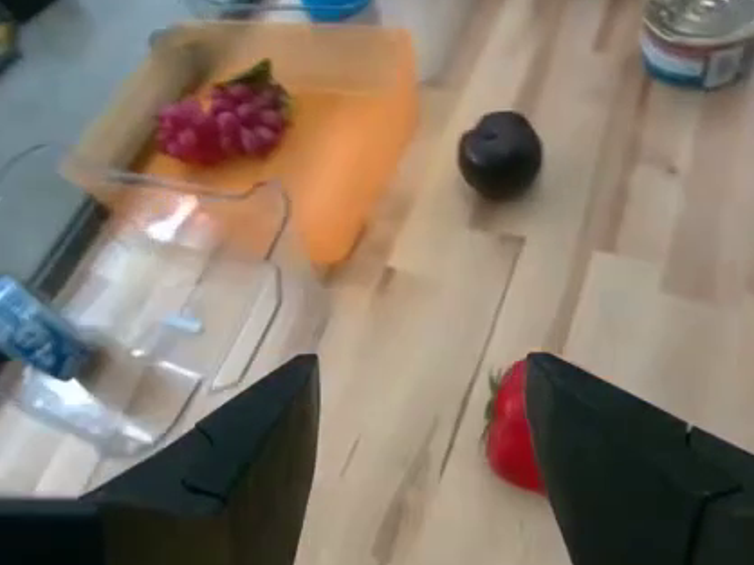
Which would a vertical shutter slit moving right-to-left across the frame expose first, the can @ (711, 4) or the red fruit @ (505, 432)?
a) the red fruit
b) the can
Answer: b) the can
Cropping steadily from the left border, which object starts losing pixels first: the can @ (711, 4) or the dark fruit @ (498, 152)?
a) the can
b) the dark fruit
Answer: b) the dark fruit
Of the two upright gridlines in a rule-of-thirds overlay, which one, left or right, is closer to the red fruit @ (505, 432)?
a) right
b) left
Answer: a) right
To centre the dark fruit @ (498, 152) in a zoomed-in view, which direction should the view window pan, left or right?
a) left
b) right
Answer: b) right
